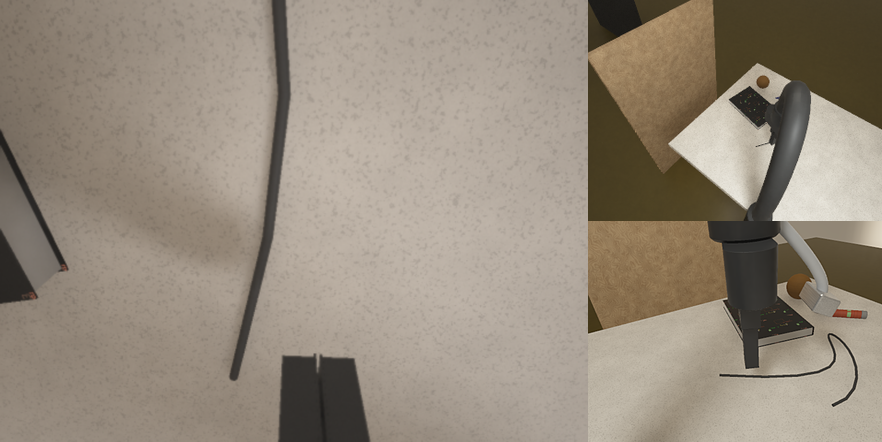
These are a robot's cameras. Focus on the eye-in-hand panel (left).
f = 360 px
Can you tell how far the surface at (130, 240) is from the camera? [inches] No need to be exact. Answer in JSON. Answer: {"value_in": 6}
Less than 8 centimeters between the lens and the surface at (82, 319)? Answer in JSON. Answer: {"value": false}
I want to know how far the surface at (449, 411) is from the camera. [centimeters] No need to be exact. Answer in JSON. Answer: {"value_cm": 18}
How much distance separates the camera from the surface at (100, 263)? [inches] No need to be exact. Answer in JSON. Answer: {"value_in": 6}
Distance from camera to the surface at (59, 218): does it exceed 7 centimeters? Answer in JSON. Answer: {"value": true}
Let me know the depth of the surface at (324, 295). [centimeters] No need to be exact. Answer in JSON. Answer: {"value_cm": 15}
